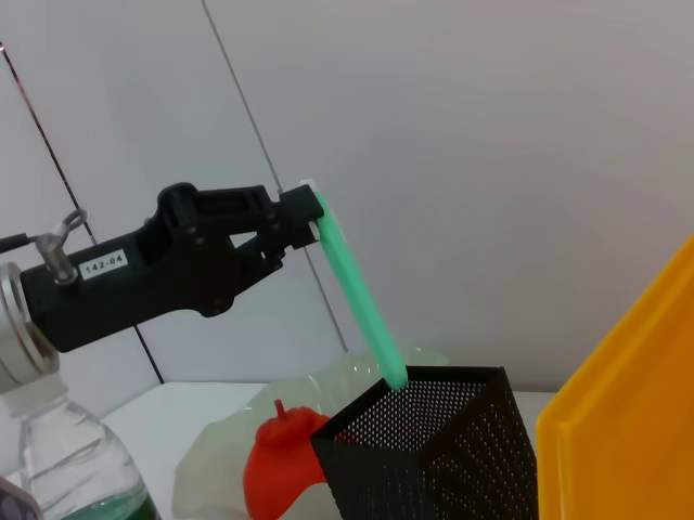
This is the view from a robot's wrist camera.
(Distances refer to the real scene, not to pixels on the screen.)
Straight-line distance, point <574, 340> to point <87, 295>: 33.0 centimeters.
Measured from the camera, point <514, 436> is 31.0 centimeters away.
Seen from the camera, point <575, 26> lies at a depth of 38.7 centimeters.
